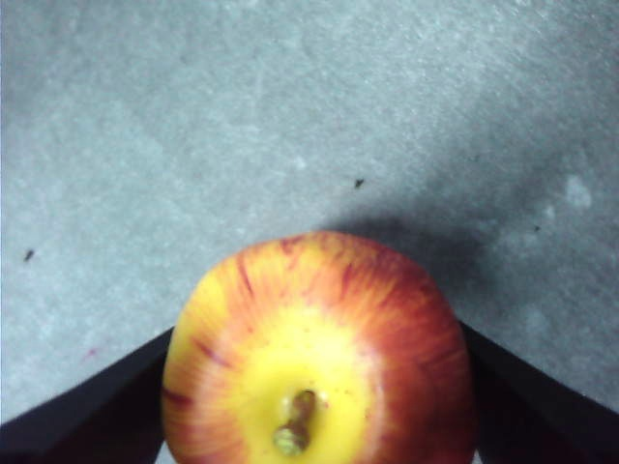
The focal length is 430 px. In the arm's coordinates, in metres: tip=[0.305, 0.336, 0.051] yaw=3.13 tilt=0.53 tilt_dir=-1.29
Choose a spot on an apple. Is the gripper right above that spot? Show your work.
Apple: at (316, 352)
Going straight down, the gripper lands at: (320, 335)
Offset right in the image ≈ 0.006 m
Offset up in the image ≈ 0.001 m
Image right, in the arm's axes = (cos(yaw), sin(yaw)) = (cos(3.13), sin(3.13)) = (-1.000, 0.012)
Image up, in the arm's axes = (-sin(yaw), cos(yaw)) = (-0.012, -1.000)
Move = offset right * image right + offset up * image up = 0.006 * (-1.000, 0.012) + 0.001 * (-0.012, -1.000) = (-0.006, -0.001) m
Target = tip + move = (0.305, 0.336) + (-0.006, -0.001) = (0.299, 0.335) m
Distance to move = sqrt((-0.006)^2 + (-0.001)^2) = 0.006 m
Lined up (within 0.02 m)? 0.006 < 0.02, so yes
